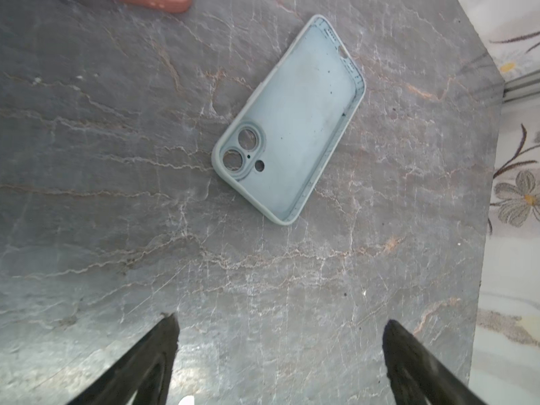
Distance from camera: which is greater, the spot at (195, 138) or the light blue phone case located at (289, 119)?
light blue phone case located at (289, 119)
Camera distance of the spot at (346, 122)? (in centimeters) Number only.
19.9
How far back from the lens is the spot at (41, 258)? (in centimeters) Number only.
11.1
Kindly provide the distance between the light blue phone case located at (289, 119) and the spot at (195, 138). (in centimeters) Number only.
7.2
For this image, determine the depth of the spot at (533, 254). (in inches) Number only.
14.5
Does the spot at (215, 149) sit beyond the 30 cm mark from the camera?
no
